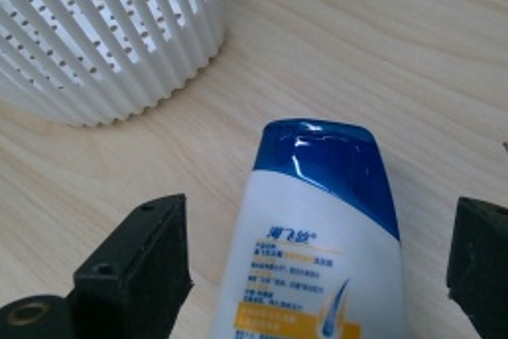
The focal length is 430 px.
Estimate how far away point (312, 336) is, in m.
0.116
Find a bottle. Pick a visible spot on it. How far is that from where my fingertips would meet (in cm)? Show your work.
Where the fingertips would meet: at (310, 216), depth ~ 11.2 cm
Bottle: at (314, 290), depth ~ 12.1 cm
Ahead = object depth - fingertip depth = 12.1 - 11.2 = 0.9 cm
Right of the fingertips ~ 0.2 cm
Down from the fingertips ~ 2.2 cm
Total distance = sqrt(ahead**2 + right**2 + down**2) = sqrt(0.9**2 + 0.2**2 + 2.2**2) = 2.4 cm
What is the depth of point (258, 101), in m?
0.192
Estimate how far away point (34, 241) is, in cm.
17.9
